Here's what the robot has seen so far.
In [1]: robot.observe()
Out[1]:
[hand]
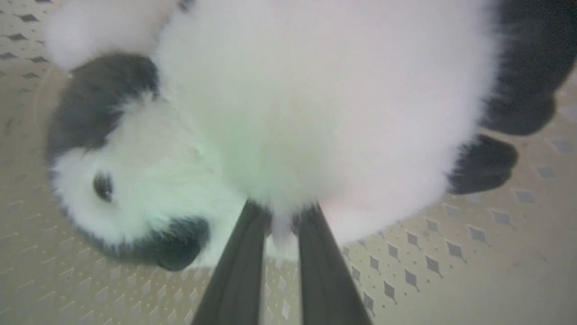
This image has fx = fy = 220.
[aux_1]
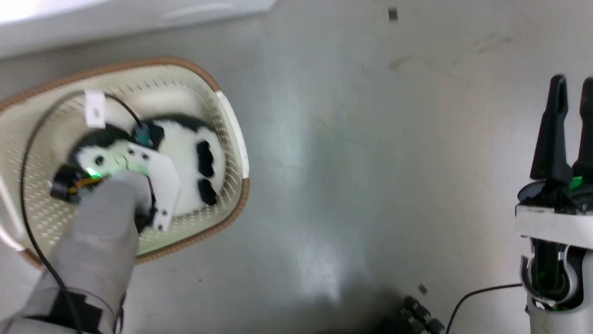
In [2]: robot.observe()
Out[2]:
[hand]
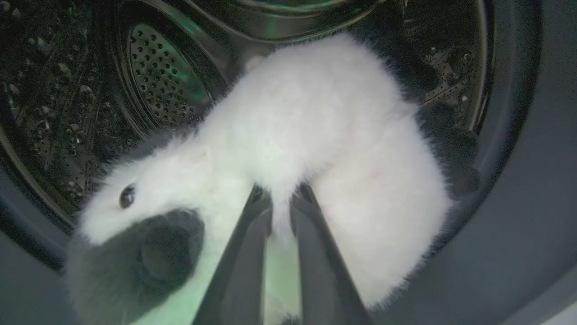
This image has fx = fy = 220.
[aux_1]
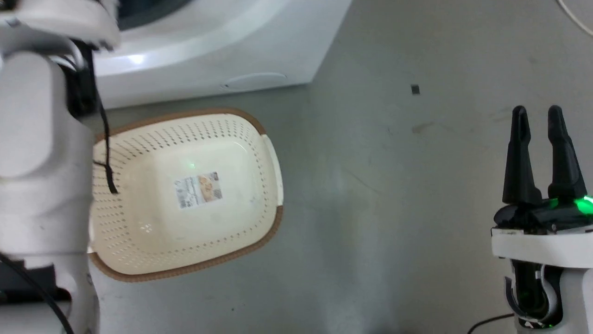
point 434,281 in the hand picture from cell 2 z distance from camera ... 5.3 inches.
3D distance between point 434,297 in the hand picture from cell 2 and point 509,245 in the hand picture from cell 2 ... 2.1 inches.
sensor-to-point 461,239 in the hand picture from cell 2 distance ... 5.0 inches.
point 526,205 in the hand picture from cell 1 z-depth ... 3.4 inches.
